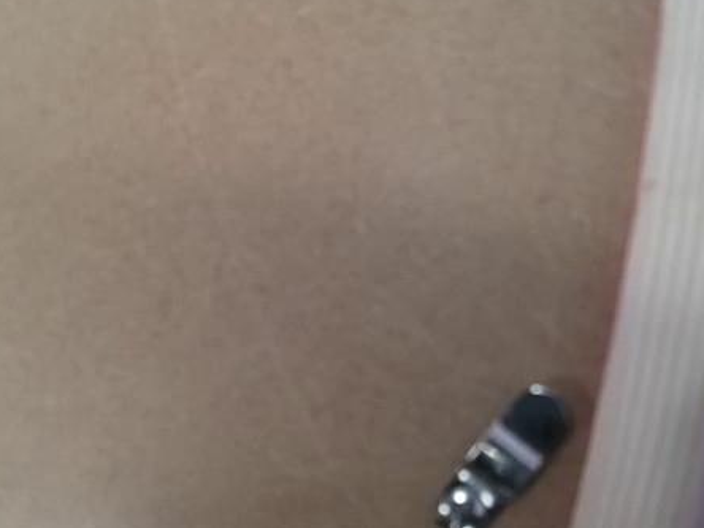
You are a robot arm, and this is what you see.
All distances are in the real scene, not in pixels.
The spot at pixel (346, 26) lies at a distance from the spot at pixel (394, 10) of about seven millimetres.
The picture puts the spot at pixel (222, 398) at a depth of one hundred sixteen millimetres.
The segment joining the spot at pixel (251, 127) and the spot at pixel (222, 398) has a length of forty millimetres.
Along the camera's viewing axis, the spot at pixel (178, 3) is one hundred twenty-three millimetres out.
